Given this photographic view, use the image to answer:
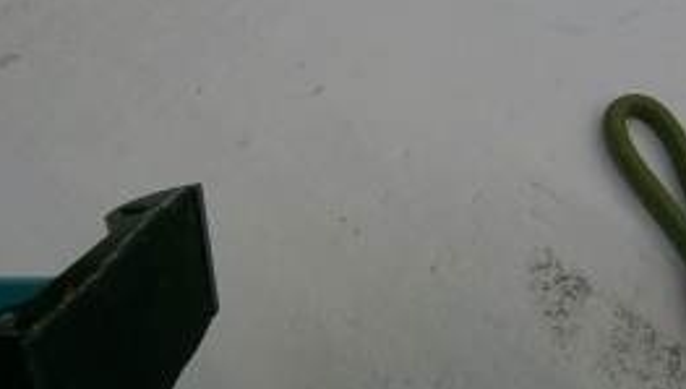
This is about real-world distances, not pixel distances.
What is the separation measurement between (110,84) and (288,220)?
9.6cm

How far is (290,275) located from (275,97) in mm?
70

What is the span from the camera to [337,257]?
0.571 feet

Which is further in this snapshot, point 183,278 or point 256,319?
point 256,319

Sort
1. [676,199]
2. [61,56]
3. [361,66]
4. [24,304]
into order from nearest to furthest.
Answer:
[24,304] < [676,199] < [361,66] < [61,56]

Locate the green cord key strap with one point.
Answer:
[666,184]

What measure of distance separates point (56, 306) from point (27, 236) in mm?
148

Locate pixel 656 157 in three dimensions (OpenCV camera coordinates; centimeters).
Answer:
(10.2, -1.2, 17.3)

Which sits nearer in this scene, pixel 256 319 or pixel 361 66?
pixel 256 319

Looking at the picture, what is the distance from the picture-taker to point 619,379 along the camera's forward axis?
14.2cm

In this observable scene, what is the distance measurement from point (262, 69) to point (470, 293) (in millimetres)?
116

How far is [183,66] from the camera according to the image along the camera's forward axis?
225 mm

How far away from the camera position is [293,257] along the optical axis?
0.177 m

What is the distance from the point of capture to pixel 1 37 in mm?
249

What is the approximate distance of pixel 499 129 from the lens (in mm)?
188

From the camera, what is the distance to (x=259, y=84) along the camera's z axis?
21.4 cm

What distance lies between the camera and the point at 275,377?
6.26 inches

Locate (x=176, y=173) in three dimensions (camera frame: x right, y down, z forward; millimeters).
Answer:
(-55, -7, 200)
